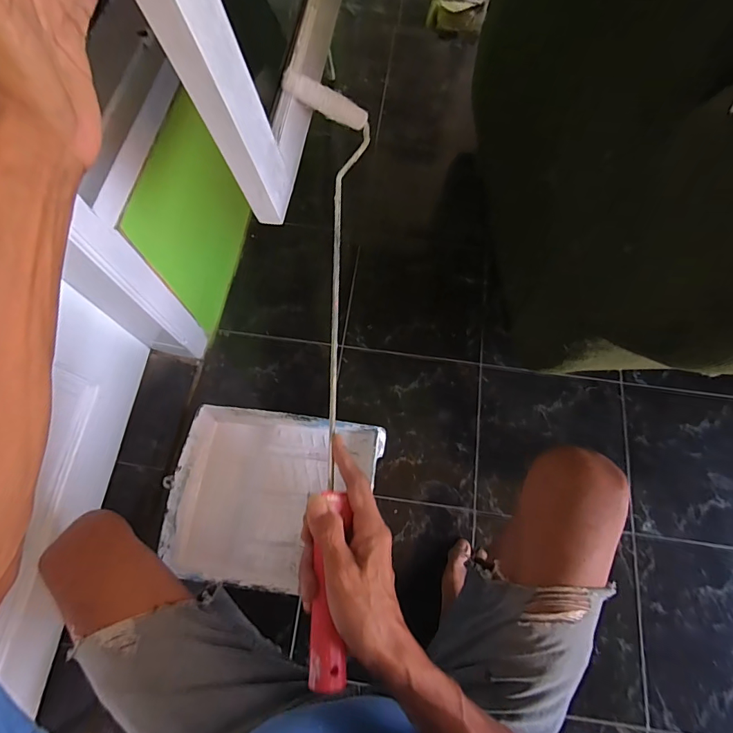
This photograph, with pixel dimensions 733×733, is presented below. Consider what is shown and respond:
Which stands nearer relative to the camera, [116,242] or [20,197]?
[20,197]

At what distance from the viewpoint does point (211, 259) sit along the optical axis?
83.1 centimetres

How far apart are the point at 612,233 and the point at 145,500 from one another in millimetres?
887

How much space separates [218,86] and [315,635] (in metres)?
0.441

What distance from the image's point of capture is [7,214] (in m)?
0.221

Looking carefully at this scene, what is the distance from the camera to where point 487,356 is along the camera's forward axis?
882mm

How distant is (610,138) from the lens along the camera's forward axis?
1.629ft

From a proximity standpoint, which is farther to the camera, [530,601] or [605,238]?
[605,238]

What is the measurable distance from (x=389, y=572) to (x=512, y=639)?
0.193 m

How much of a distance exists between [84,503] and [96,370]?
22.8cm

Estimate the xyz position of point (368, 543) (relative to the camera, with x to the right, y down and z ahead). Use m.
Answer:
(0.002, 0.136, 0.317)

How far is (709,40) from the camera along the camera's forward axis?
0.358m

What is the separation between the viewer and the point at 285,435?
0.797m

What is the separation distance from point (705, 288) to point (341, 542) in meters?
0.373

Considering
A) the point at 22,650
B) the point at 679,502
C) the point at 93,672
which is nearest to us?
the point at 93,672

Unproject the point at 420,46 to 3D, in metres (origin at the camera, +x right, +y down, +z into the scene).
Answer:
(0.169, -1.011, 1.302)

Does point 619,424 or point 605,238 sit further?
point 619,424

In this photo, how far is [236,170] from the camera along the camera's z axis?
16.25 inches

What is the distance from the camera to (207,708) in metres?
0.454

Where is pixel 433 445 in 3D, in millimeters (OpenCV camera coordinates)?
(134, 159, 826)

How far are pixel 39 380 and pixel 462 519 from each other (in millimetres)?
705

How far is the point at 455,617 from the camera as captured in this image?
0.496m

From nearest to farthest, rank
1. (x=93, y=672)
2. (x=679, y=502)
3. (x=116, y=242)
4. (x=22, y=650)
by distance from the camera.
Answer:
1. (x=93, y=672)
2. (x=116, y=242)
3. (x=22, y=650)
4. (x=679, y=502)
